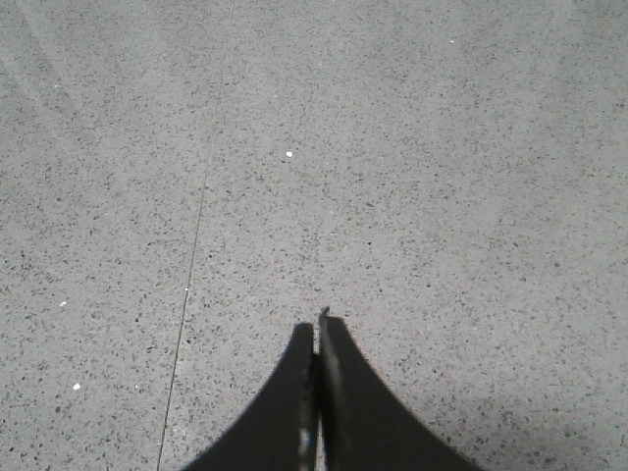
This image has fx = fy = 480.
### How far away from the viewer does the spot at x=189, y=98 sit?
43.2 cm.

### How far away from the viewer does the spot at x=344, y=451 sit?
6.6 cm.

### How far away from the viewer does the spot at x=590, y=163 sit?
36.2 cm.

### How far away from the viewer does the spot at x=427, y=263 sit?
31.6 cm.

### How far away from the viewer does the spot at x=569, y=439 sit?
25.0 cm.

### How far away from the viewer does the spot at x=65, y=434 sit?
26.4 cm.

